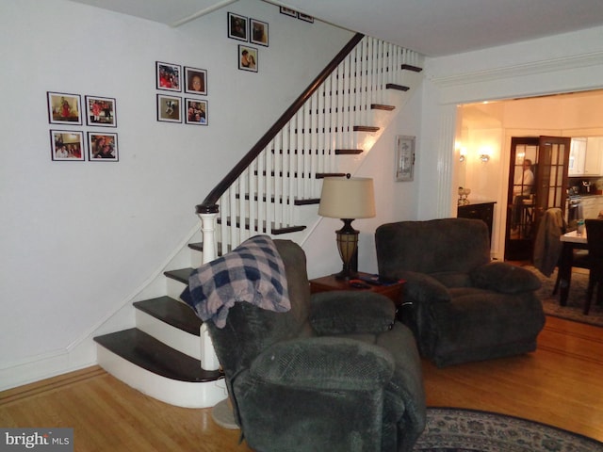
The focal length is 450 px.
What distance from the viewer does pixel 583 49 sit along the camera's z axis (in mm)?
3426

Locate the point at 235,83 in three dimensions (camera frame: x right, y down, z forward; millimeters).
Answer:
(-553, -1188, 3777)

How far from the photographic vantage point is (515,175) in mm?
6602

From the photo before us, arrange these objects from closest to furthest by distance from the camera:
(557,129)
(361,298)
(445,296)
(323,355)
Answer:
1. (323,355)
2. (361,298)
3. (445,296)
4. (557,129)

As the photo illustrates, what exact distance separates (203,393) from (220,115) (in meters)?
2.17

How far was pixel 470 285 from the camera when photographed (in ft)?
12.0

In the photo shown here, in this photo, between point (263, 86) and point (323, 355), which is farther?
point (263, 86)

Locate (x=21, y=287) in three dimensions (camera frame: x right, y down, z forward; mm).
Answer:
(-1761, 388, 2852)

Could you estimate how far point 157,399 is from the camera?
270 cm

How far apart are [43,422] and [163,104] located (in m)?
2.18

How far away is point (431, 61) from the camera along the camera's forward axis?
429cm

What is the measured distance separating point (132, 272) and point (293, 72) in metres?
2.30

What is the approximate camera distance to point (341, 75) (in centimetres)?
356

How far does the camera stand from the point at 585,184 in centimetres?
801

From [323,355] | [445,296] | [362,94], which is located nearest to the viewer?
[323,355]

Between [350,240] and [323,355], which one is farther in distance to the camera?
[350,240]

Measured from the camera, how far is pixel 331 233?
360 centimetres

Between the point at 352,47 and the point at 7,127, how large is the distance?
2.48m

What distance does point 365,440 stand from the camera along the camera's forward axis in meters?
1.87

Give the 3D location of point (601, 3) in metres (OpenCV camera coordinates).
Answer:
(1.88, -1.40, 2.85)

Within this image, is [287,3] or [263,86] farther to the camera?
[263,86]

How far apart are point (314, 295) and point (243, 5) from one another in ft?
8.26

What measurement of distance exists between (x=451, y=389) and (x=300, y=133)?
2034mm
